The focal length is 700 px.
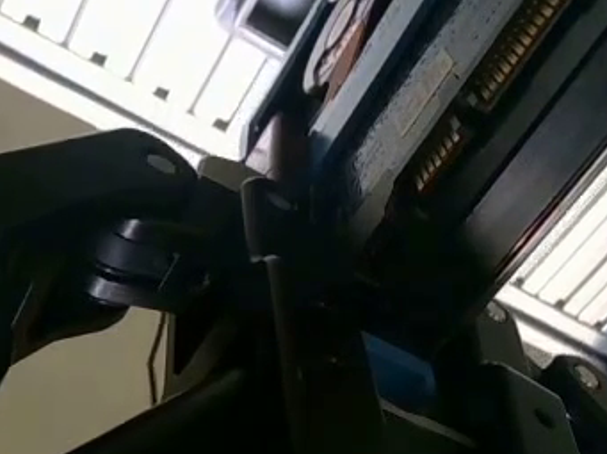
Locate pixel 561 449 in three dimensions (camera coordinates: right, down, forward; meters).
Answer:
(0.032, 0.028, 0.086)

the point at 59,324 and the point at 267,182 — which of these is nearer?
the point at 59,324

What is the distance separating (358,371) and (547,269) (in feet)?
1.45

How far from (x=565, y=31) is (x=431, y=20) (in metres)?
0.03

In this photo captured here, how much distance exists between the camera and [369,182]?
11.6 centimetres

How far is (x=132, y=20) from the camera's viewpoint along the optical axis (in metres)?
0.40

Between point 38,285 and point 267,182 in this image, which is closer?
point 38,285

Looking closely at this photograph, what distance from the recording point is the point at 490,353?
4.23 inches

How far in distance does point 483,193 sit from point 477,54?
20 millimetres

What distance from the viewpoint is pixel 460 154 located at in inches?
4.11

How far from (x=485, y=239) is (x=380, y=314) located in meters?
0.02

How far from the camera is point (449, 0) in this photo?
4.64 inches

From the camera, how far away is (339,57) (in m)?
0.16

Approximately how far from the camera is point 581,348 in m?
0.53

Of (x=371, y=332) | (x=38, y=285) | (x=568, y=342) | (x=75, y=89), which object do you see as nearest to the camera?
(x=38, y=285)

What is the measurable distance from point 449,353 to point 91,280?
2.24 inches

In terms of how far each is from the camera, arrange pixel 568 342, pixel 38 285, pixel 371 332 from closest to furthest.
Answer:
pixel 38 285, pixel 371 332, pixel 568 342

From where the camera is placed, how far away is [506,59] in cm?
9.9

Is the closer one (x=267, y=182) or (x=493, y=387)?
(x=493, y=387)

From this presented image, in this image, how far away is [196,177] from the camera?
4.37 inches

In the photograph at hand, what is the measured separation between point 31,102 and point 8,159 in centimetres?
36.3

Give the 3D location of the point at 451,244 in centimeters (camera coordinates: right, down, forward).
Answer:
(2.3, 0.3, 10.7)

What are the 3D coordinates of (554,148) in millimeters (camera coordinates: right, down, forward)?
(35, -11, 96)
